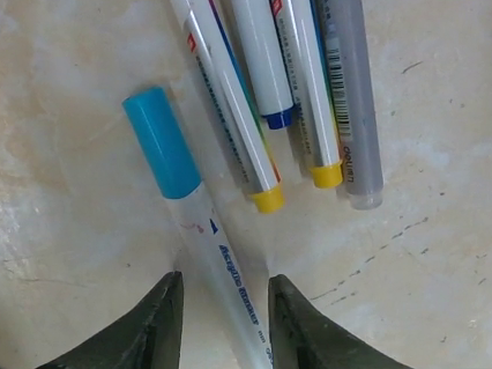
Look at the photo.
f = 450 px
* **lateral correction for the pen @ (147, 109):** left: 2.2 cm
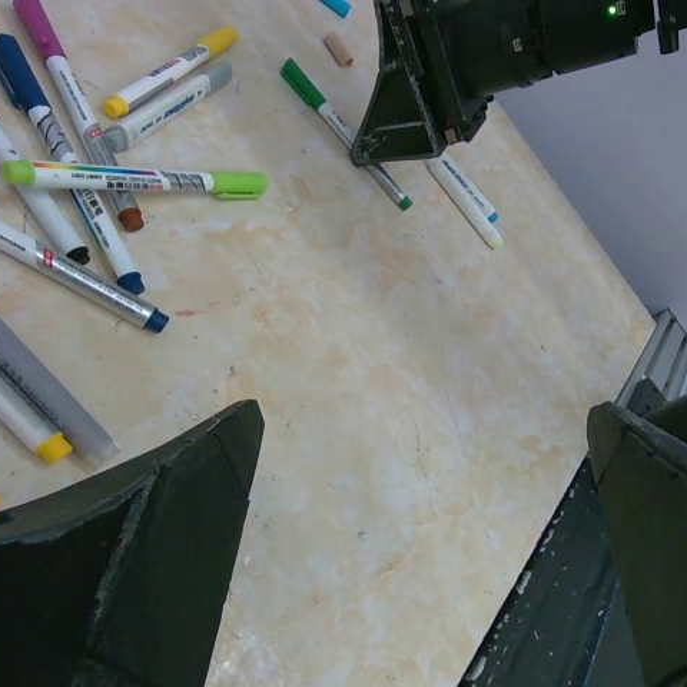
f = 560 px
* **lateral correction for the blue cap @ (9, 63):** left: 19.4 cm
